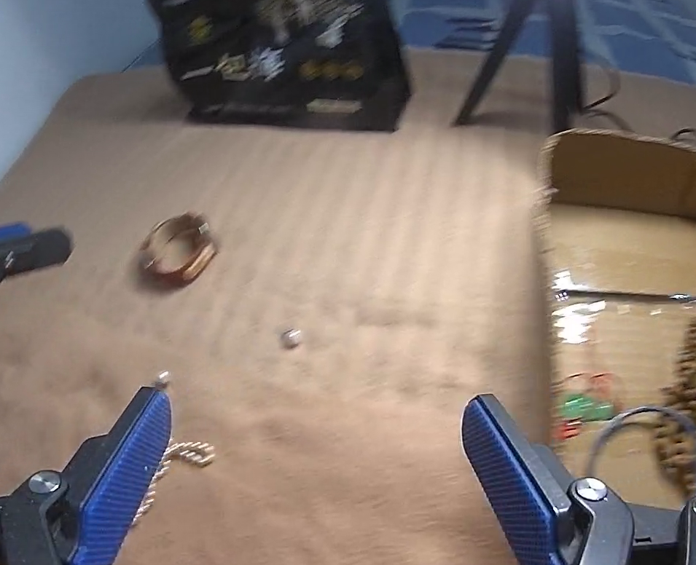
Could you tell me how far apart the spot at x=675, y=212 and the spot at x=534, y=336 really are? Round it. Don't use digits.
Seventeen centimetres.
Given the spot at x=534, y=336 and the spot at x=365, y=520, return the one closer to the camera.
The spot at x=365, y=520.
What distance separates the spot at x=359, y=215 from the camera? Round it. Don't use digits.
Thirty-three centimetres.
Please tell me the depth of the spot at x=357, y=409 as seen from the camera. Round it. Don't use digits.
Twenty-four centimetres.
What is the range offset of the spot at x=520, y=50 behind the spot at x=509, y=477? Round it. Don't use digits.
Thirty-eight centimetres.
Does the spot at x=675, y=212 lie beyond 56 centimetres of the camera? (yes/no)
No.
